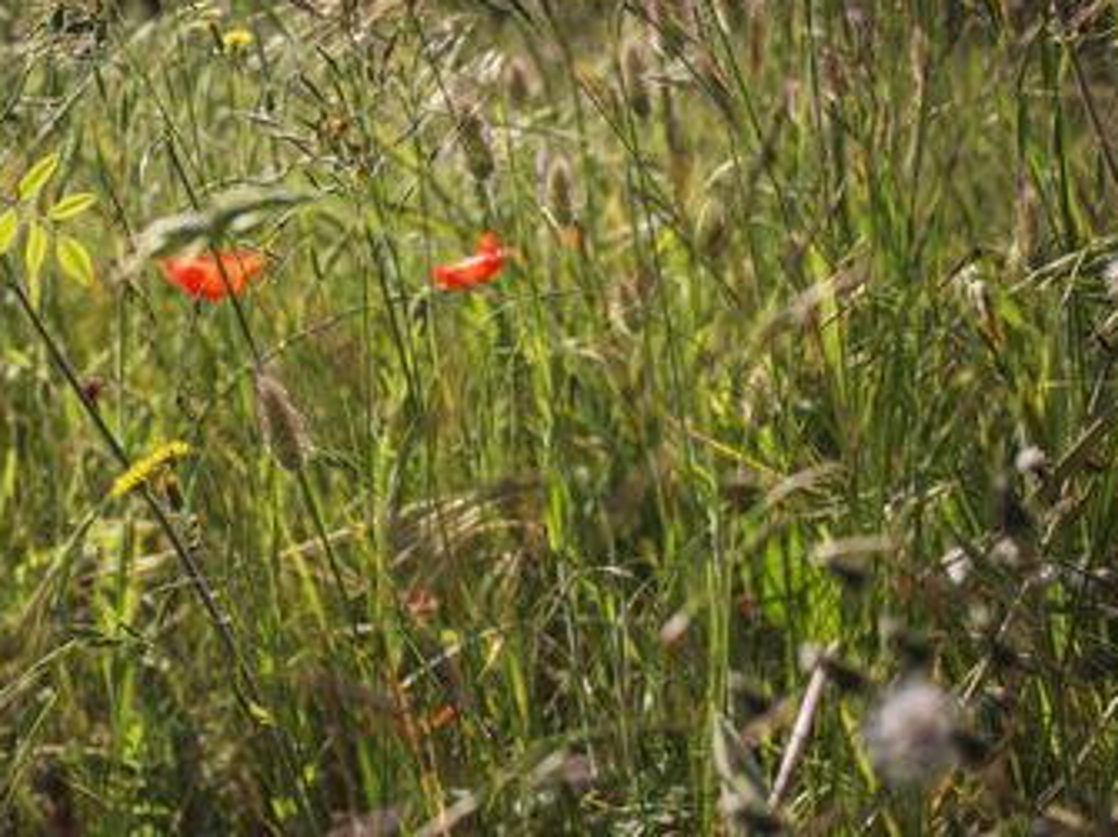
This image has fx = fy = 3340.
Operator: How much is the width of the wildflower at (912, 735), in cm?
Robot: approx. 3 centimetres
Operator: Which of the wildflower at (912, 735) or the red poppy flower at (211, 275) is the shorter distance from the camera?
Robot: the wildflower
Operator: Between the seed pod at (282, 421) and the wildflower at (912, 735), what's the distance, in cm?
Robot: approx. 39 centimetres
Operator: How long would the seed pod at (282, 421) be if I held it up to a ruler, in cm?
Robot: approx. 4 centimetres
Operator: How long would the red poppy flower at (211, 275) be if I held it up to a ruler, in cm?
Robot: approx. 5 centimetres
